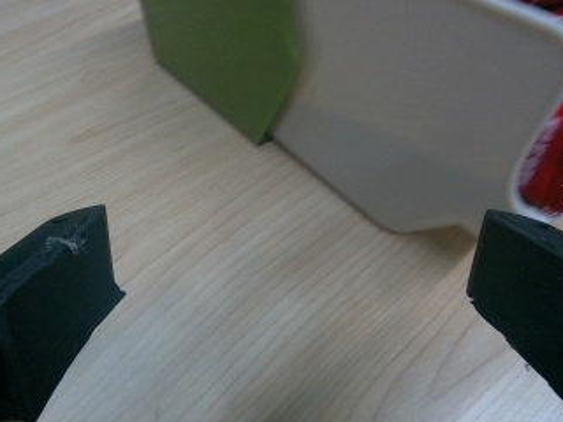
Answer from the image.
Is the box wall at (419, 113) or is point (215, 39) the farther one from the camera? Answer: point (215, 39)
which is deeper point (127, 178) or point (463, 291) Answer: point (127, 178)
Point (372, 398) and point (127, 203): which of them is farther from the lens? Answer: point (127, 203)
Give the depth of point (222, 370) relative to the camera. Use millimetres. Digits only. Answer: 152
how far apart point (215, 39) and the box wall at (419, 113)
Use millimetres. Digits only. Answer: 115
